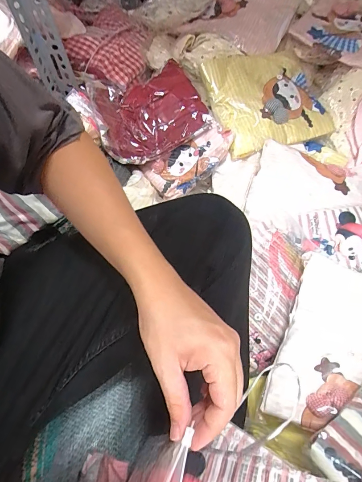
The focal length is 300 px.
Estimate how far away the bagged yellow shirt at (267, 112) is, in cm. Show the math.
Edge pixels: (200, 66), (334, 130)
Real size ≈ 32.5 cm
Apparent size = √((334 - 200)² + (130 - 66)²) = 148 px
Distance = focal length × real size / apparent size = 300 × 32.5 / 148 = 65.9 cm
